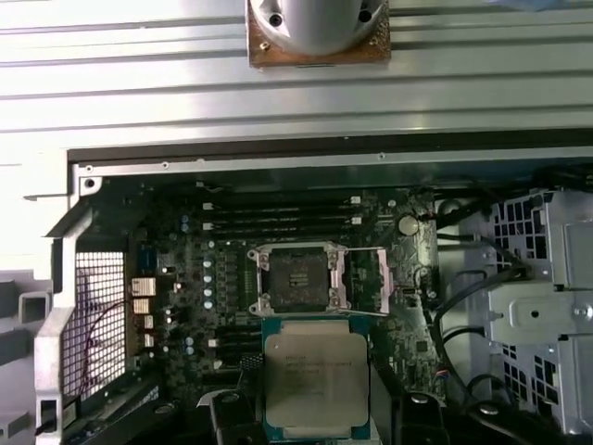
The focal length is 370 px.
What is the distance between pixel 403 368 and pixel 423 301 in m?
0.070

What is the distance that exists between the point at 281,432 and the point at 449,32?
44.2 cm

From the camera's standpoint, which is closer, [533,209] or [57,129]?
[533,209]

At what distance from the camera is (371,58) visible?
1.326ft

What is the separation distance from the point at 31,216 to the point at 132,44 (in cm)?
22.6

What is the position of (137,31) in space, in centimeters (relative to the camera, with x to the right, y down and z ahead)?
(-18.2, -22.6, 42.1)

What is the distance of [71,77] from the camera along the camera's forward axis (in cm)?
41.7

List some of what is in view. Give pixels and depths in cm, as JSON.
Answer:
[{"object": "open socket", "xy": [296, 279], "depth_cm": 37.5}, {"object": "cpu", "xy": [315, 375], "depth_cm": 15.1}]

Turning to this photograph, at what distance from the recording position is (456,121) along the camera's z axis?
0.407 metres

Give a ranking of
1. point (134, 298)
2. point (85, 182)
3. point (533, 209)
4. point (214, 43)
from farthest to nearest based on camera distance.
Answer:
point (214, 43), point (134, 298), point (533, 209), point (85, 182)

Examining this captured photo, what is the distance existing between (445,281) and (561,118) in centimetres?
22.6

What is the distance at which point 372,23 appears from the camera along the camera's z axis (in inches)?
15.29

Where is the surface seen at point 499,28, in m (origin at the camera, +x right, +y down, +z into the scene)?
(0.233, -0.225, 0.413)

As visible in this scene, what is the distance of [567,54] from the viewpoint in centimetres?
40.9

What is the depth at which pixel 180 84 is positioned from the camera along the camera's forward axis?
41.5 cm

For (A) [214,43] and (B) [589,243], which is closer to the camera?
(B) [589,243]

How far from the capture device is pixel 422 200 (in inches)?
14.92

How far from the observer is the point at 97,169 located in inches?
9.27
